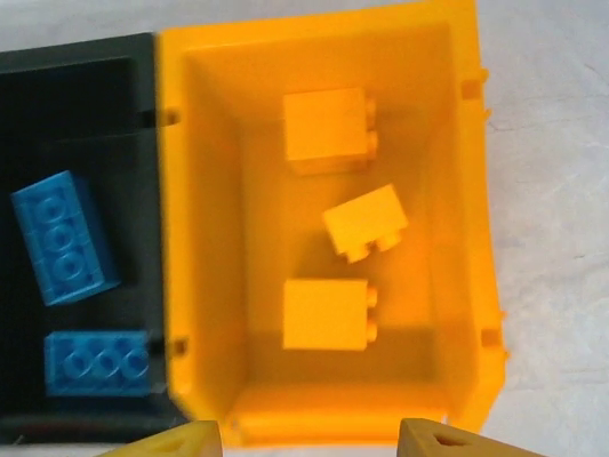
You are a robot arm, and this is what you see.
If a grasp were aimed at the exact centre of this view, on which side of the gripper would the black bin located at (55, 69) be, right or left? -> Left
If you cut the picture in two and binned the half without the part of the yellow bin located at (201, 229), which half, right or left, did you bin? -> Right
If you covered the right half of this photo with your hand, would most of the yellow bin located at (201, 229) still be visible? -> Yes
